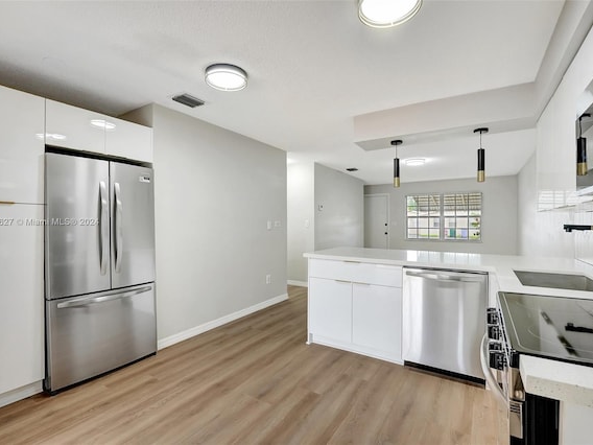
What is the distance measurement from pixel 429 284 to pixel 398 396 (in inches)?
33.8

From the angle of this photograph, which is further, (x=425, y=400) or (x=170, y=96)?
(x=170, y=96)

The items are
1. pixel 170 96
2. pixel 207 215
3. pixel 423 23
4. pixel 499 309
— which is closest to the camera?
pixel 499 309

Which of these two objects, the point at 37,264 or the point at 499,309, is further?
the point at 37,264

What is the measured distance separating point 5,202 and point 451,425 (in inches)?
126

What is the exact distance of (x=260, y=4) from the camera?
5.06ft

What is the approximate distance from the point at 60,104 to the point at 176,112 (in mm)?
1018

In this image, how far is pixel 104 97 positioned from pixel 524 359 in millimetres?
3390

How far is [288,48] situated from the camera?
6.32ft

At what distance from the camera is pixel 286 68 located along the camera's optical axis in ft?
7.13

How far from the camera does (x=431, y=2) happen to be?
1.51 m

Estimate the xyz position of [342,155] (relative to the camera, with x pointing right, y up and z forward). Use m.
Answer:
(0.79, 1.15, 4.91)

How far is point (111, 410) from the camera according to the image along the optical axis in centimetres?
192

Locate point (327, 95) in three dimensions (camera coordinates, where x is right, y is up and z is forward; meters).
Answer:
(0.28, 1.15, 2.62)

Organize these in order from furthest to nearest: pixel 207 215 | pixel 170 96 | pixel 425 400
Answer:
pixel 207 215
pixel 170 96
pixel 425 400

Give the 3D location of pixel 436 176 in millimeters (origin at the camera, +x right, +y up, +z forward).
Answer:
(3454, 1143, 7054)

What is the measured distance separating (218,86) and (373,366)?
2652 millimetres

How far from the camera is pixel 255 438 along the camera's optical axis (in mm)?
1653

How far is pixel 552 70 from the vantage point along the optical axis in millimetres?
1703

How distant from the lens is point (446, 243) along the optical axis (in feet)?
25.4

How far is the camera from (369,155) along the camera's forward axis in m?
4.90

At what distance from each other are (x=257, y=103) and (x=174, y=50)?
0.97 metres

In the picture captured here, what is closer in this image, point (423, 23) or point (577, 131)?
point (577, 131)
